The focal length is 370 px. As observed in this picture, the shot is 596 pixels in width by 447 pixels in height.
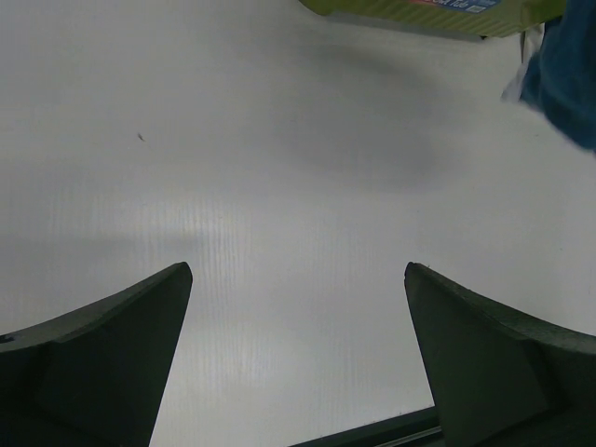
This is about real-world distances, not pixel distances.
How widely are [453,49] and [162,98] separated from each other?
35.1cm

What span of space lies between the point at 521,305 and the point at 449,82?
0.309m

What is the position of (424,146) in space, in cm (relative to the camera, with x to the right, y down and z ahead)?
(15.1, -9.9, 41.1)

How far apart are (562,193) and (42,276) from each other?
646 millimetres

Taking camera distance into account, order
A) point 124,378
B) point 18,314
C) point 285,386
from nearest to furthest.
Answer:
point 124,378, point 18,314, point 285,386

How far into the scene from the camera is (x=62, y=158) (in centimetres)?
26.0

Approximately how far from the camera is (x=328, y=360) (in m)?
0.355

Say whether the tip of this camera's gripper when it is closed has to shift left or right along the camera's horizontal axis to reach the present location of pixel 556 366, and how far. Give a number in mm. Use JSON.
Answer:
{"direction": "right", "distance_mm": 47}

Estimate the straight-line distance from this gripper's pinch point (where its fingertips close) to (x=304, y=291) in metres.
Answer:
0.198

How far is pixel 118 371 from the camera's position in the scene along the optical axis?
0.094 meters

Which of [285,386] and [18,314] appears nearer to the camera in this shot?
[18,314]

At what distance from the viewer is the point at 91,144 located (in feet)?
0.880

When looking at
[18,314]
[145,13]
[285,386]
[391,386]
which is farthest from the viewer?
[391,386]

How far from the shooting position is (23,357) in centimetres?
6.2

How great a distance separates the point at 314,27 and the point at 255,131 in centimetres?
12.5

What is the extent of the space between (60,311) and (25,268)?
0.038m

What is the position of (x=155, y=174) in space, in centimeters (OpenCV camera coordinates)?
(-10.7, -4.6, 28.8)

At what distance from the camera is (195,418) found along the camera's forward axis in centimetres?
30.0

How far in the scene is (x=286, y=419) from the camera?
336 millimetres

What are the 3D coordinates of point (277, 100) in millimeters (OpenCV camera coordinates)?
(-13, -122, 333)

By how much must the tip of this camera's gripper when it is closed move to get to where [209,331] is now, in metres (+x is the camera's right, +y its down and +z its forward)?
(-0.067, 0.064, 0.156)

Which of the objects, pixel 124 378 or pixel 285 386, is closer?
pixel 124 378

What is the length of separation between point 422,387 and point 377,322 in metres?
0.104

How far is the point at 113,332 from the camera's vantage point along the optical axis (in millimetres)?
91

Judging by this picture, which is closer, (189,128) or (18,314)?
(18,314)

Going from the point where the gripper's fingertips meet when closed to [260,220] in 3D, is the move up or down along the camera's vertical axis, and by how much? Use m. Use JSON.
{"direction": "up", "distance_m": 0.029}

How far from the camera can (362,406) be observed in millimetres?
373
